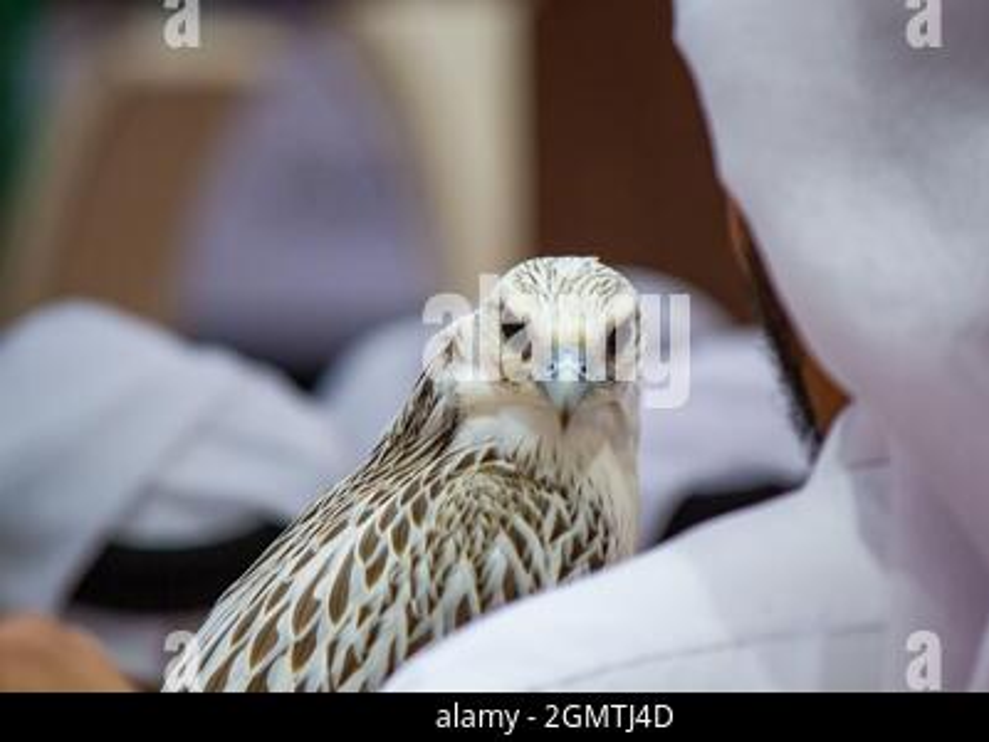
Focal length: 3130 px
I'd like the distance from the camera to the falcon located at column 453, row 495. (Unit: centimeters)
The range from the camera to the falcon located at column 453, row 495 is 115.1 cm.
